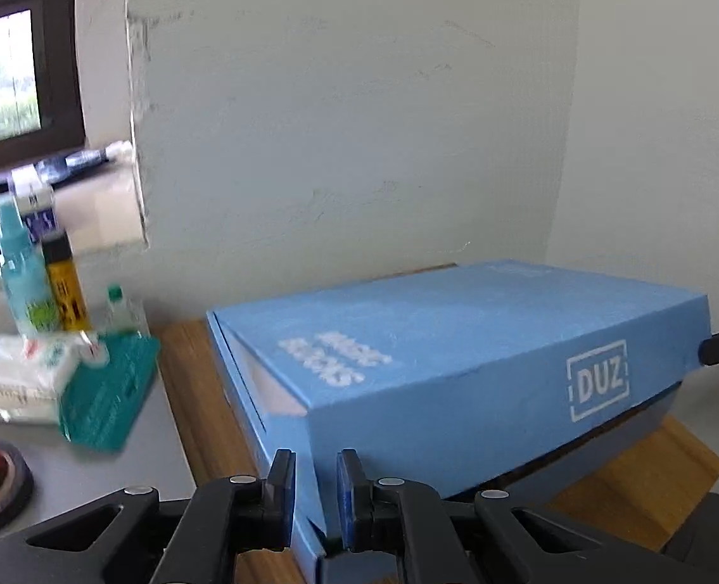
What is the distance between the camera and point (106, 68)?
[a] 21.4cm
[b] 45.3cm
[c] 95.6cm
c

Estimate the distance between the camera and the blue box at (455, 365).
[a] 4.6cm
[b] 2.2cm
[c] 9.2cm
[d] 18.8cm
d

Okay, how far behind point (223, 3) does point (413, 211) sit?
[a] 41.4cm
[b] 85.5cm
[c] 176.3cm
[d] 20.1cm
d

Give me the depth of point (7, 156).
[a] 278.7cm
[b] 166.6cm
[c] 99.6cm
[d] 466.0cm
c

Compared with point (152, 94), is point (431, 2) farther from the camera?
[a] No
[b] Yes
b

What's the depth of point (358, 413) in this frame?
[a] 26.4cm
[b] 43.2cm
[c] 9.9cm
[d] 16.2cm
d

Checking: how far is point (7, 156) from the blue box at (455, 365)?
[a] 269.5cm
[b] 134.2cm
b

